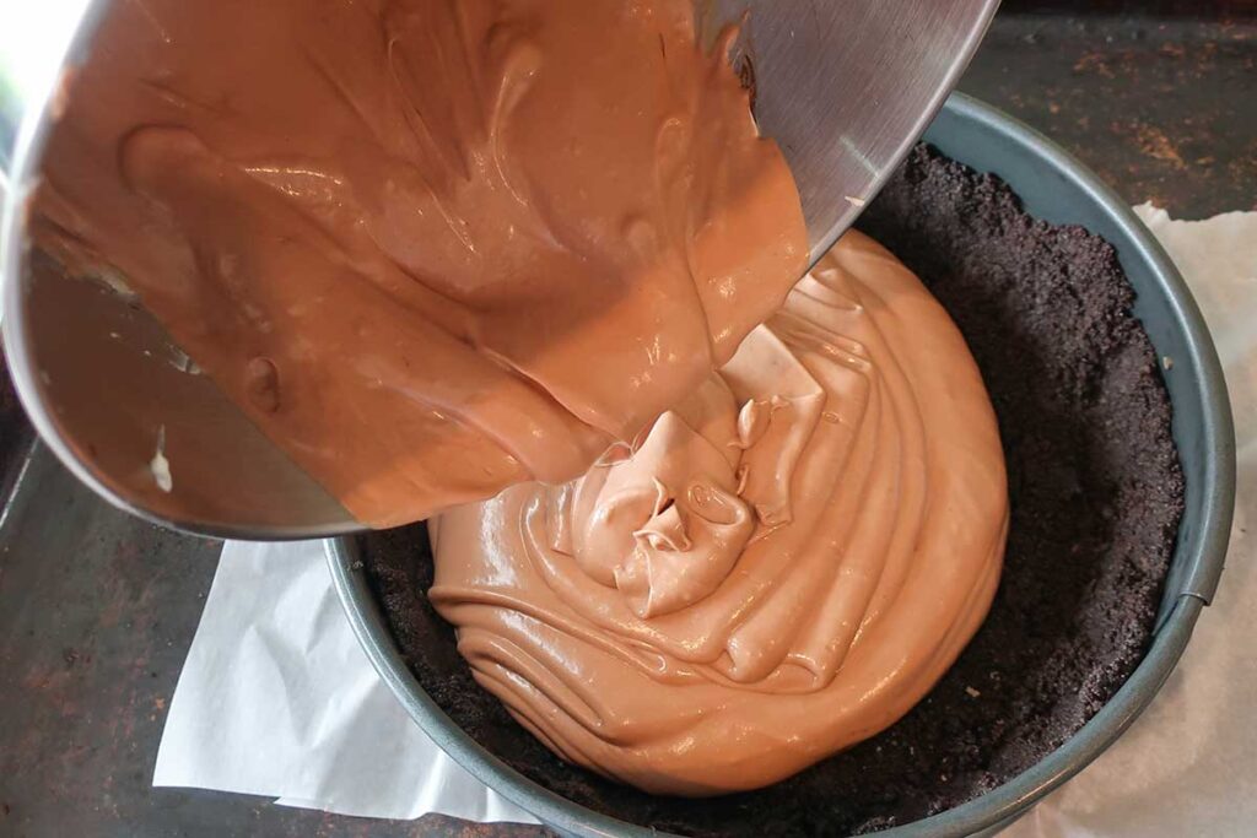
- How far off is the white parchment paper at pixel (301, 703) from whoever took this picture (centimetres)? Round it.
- approximately 44 cm
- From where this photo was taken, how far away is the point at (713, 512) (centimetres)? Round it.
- approximately 38 cm
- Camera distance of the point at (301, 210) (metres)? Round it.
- approximately 0.29 m
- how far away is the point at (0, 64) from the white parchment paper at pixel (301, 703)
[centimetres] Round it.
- approximately 24 cm
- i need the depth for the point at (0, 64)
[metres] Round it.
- approximately 0.24 m
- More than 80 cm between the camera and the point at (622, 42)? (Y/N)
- N
